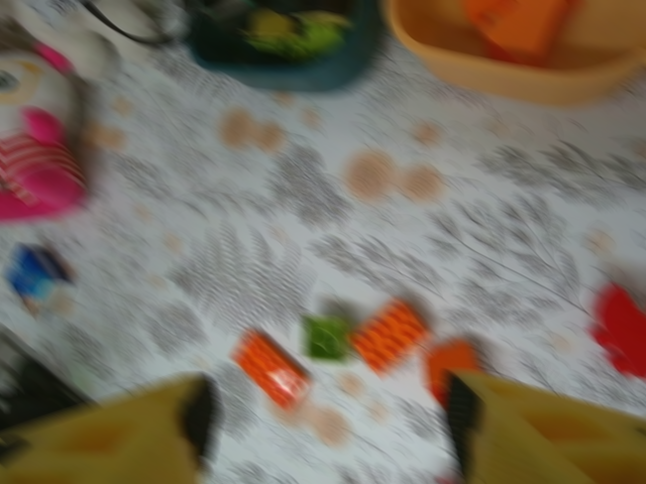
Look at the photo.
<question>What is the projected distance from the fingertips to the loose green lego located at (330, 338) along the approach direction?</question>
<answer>6.6 in.</answer>
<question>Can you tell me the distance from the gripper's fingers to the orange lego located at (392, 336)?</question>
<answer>7.3 in.</answer>
